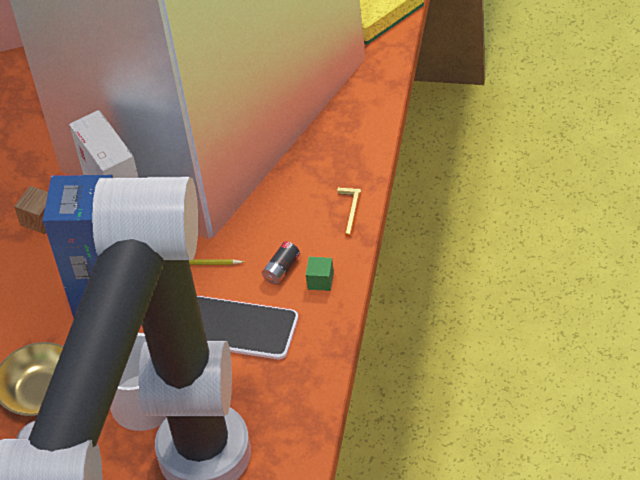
Camera-to-hex key seen at (x=353, y=207) range in m?
Answer: 2.34
Find out if the battery seen at (x=281, y=263) is farther than 4 m from the camera
Reply YES or NO.
Answer: NO
What's the camera depth reading for the phone seen at (x=249, y=326) in m?
Answer: 2.23
What depth does the camera see the cube seen at (x=319, y=273) at in m?
Answer: 2.25
Which has more distance from the camera: the surface at (x=82, y=306) or the surface at (x=382, y=303)?
Answer: surface at (x=382, y=303)
Let me know whether the surface at (x=85, y=162) is farther from the camera than 1.2 m. Reply YES or NO.
Answer: YES
In three-dimensional space, how far apart are the surface at (x=574, y=346) and the hex key seen at (x=353, y=207) in m?
Answer: 0.78
Would you say the surface at (x=381, y=7) lies more than 5 m from where the camera is? Reply YES or NO.
Answer: NO
